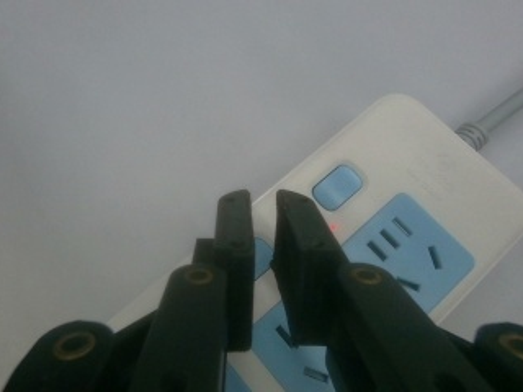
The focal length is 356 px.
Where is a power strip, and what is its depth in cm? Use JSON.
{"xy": [425, 213], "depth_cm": 12.5}
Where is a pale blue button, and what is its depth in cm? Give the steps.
Pixel: (337, 186)
Edges: (326, 174), (347, 198)
Apparent size = √((347 − 326)² + (198 − 174)²) = 32 px
Real size ≈ 1.1 cm
Depth = focal length × real size / apparent size = 356 × 1.1 / 32 = 12.2 cm
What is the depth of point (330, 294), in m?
0.08
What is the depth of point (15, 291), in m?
0.14
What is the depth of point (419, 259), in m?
0.12
